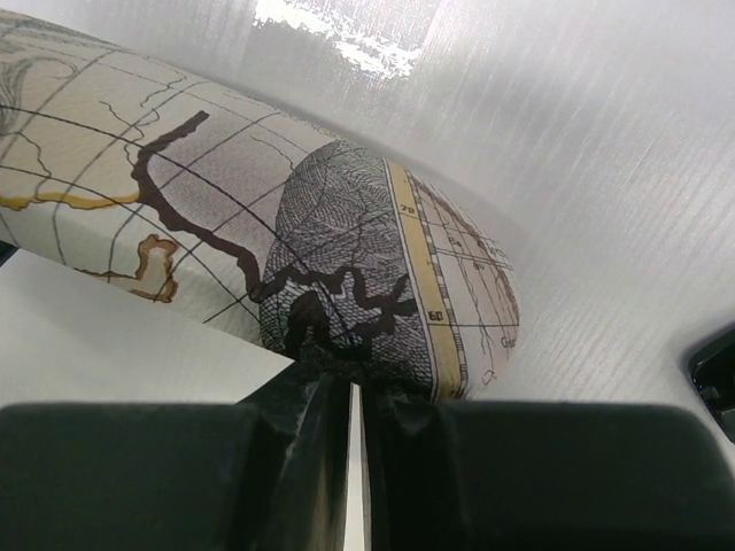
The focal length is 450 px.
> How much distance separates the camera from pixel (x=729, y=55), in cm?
11.6
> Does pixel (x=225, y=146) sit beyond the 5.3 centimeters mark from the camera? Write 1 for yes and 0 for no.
1
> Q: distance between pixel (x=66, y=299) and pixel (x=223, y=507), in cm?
17.4
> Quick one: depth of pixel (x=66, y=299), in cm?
16.7
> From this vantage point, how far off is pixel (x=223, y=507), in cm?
2.9
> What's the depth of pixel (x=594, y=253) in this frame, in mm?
140
